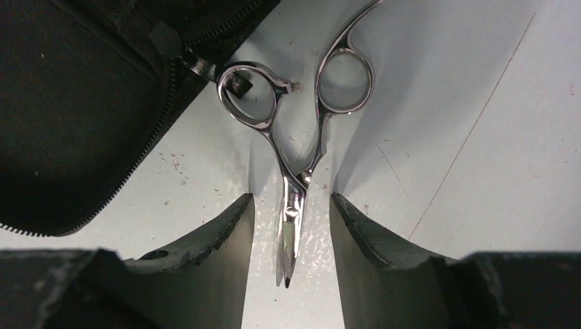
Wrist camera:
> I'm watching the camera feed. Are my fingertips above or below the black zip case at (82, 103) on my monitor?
Below
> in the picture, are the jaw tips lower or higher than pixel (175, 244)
Higher
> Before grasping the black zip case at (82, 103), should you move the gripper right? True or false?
False
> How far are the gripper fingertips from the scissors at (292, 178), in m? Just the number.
0.013
